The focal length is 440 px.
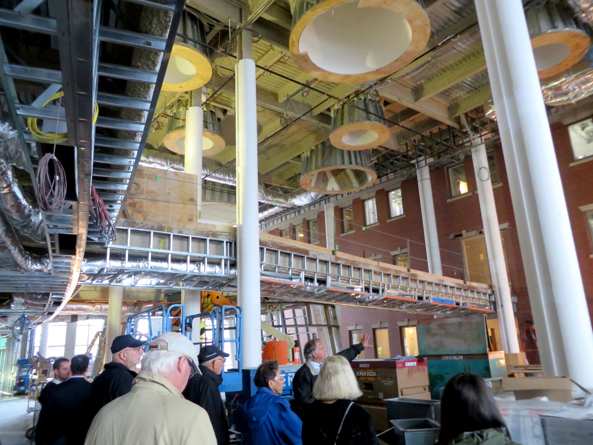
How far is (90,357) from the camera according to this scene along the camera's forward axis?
22.7 meters

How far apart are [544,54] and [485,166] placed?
6.26 meters

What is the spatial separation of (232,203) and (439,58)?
12475 millimetres

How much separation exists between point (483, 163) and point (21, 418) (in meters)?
18.3

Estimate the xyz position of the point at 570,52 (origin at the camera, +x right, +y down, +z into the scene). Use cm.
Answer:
(678, -421, 1099)

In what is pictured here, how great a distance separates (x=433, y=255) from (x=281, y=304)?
6.79 m

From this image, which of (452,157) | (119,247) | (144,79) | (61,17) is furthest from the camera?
(452,157)

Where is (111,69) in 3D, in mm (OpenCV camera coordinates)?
(-1364, -1127, 3279)

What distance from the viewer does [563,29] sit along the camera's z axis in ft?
33.0

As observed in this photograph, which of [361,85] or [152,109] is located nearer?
[152,109]

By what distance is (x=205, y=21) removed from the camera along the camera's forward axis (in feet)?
37.3

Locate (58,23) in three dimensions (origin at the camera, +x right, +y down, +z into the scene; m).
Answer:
(-1.15, -0.96, 2.14)

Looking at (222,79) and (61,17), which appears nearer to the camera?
(61,17)

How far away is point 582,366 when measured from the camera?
5.34 m

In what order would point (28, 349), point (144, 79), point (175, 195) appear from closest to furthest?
point (144, 79) → point (175, 195) → point (28, 349)

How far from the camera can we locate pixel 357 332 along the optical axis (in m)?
22.4

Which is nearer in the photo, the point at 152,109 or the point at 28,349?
the point at 152,109

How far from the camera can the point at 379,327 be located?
21.2 metres

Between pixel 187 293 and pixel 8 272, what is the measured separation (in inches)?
204

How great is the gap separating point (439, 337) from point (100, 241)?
6114 mm

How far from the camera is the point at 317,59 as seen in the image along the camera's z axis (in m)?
9.31

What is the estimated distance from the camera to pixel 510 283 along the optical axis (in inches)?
682

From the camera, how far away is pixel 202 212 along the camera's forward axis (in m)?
22.7
